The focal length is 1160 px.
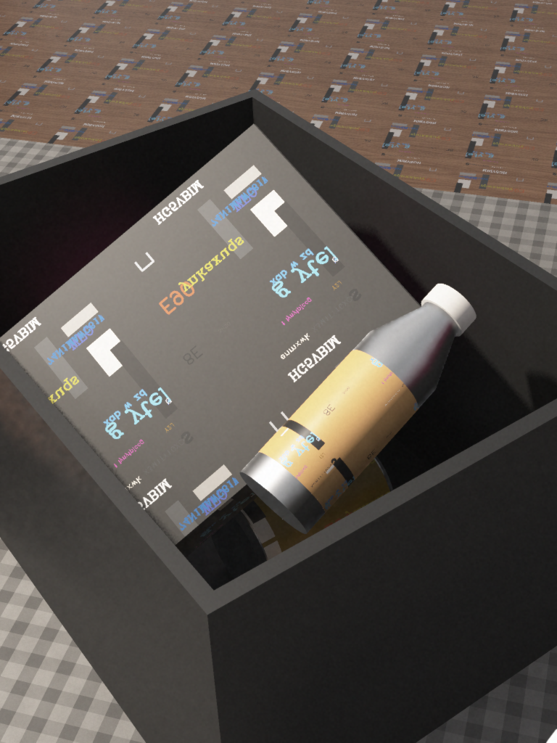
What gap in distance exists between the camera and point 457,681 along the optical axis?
2.258 ft

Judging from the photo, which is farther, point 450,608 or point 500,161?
point 500,161

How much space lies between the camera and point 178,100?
2.801 meters

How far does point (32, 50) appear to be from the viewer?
119.88 inches

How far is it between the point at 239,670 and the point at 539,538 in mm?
205

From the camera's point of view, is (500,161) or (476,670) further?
(500,161)

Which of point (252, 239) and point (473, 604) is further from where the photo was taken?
point (252, 239)

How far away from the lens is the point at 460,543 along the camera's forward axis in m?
0.603

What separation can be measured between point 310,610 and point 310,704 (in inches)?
2.96

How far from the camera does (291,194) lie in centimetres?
71.6

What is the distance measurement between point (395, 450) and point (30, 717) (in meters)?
0.334

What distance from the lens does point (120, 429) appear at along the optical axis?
0.702 m

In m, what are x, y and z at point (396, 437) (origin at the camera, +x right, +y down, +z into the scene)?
(0.091, 0.051, 0.898)

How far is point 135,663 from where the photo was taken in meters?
0.645

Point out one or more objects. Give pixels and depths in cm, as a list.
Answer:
- box (206, 332): 70.6 cm

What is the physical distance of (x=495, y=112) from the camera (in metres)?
2.706

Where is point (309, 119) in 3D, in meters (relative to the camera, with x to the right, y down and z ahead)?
(0.072, -0.587, 2.708)

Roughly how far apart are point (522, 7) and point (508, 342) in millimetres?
2670
